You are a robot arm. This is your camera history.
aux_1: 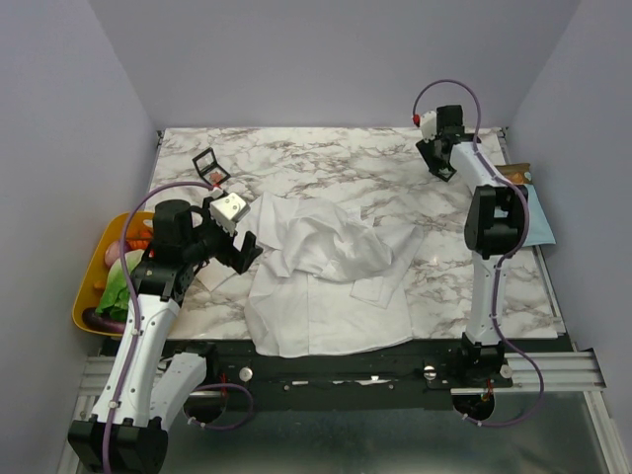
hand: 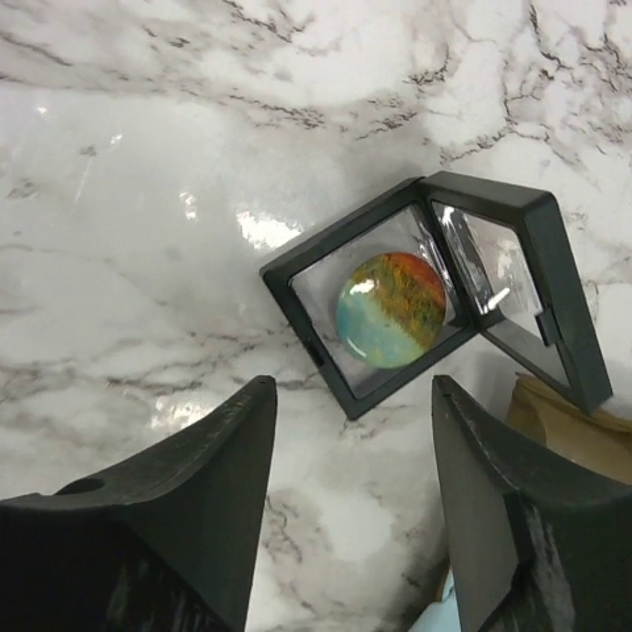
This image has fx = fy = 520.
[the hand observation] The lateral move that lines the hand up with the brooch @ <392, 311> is 14 millimeters right.
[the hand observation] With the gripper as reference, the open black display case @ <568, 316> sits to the right.
